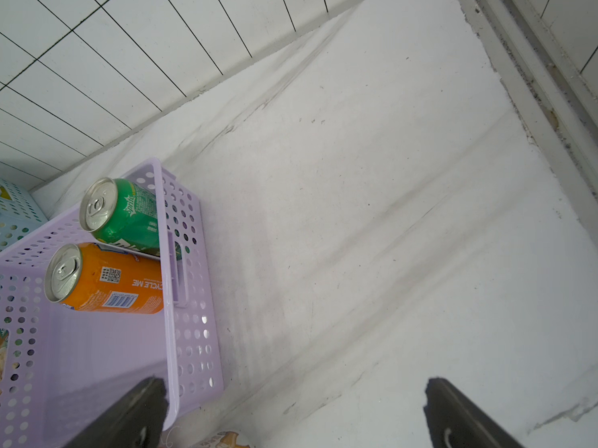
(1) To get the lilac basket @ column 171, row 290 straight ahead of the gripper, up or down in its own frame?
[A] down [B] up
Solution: A
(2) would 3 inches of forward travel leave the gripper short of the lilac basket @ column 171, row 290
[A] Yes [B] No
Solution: A
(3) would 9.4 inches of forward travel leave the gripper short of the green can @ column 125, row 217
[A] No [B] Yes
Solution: A
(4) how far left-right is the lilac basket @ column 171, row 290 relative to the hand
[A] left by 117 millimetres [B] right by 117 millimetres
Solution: A
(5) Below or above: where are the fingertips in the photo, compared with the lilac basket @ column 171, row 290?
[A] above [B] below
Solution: B
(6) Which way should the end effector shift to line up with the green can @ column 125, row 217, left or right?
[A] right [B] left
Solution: B
